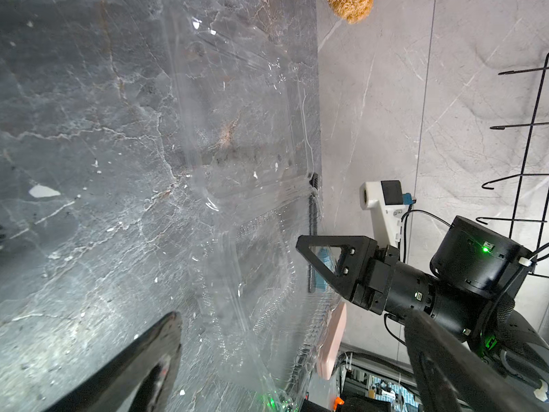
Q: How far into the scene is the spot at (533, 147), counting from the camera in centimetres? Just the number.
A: 33.0
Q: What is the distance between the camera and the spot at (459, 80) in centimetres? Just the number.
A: 34.7
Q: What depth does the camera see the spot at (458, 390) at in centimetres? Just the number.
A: 6.4
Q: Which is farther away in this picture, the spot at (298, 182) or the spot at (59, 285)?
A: spot at (298, 182)
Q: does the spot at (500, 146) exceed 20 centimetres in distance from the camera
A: Yes
